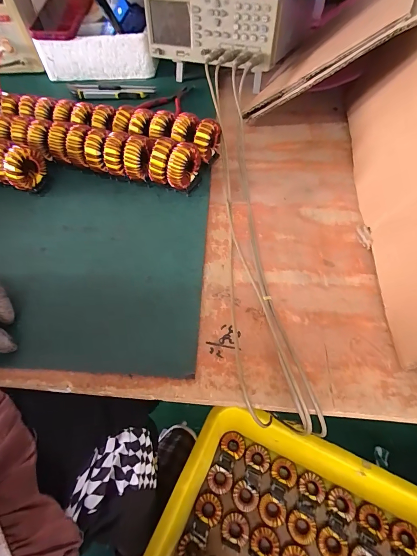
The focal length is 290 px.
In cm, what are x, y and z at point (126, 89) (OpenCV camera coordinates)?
(-14.2, -32.6, 50.9)

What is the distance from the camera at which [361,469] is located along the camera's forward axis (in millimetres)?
416

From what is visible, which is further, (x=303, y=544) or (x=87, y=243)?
(x=303, y=544)

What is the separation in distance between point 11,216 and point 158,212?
0.17m

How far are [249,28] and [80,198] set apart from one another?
332 millimetres

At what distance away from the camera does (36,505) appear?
0.728 ft

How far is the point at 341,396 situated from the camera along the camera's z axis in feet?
0.75

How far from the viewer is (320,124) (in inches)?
17.89

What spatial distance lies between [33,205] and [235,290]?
0.910 ft

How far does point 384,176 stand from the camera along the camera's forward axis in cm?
31.5

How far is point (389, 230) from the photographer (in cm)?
28.6

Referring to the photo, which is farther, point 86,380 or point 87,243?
point 87,243

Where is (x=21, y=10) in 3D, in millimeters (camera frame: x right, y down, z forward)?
(-325, -464, 510)

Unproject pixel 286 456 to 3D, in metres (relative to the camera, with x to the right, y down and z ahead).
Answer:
(0.148, 0.339, 0.558)

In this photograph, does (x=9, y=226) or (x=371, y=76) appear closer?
(x=9, y=226)

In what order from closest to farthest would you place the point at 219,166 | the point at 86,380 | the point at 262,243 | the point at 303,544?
the point at 86,380, the point at 262,243, the point at 219,166, the point at 303,544

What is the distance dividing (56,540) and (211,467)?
376 mm

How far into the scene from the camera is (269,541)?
50.0cm

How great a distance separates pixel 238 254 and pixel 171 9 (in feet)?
1.28

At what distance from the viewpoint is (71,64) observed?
526mm

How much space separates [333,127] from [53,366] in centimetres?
48.4

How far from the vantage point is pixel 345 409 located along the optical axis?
0.22 metres

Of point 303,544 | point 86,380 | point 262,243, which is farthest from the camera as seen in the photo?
point 303,544
